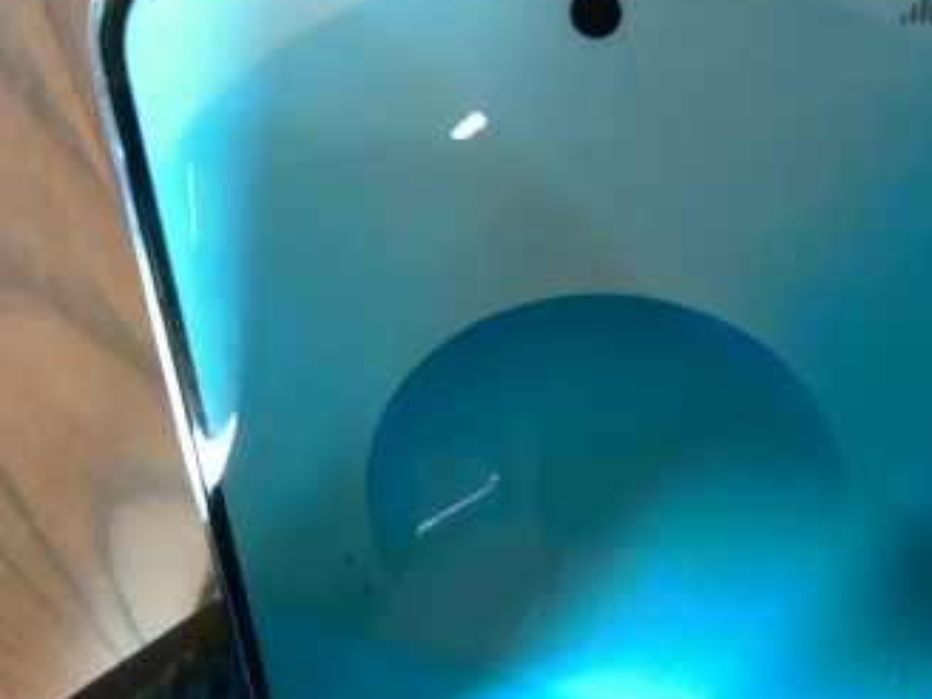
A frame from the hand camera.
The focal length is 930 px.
For the tool to point directly at the phone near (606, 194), does it move up or down in the camera picture?
up
Please report the distance between the lens and the phone. Give it in centimetres. Digits only.
6.9
